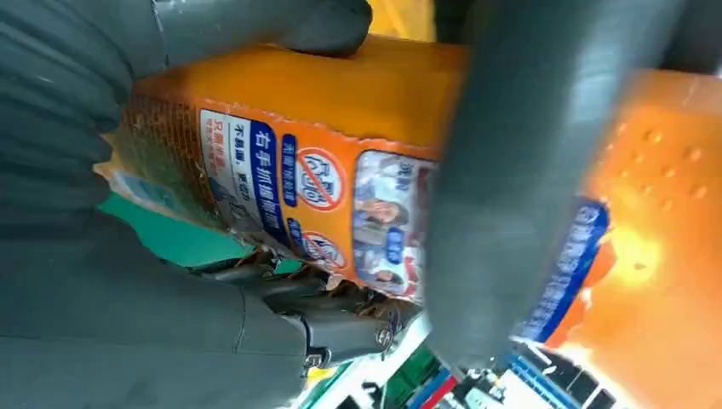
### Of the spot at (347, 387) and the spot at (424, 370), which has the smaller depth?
The spot at (347, 387) is in front.

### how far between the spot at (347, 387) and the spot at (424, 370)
About 1.34 metres apart.

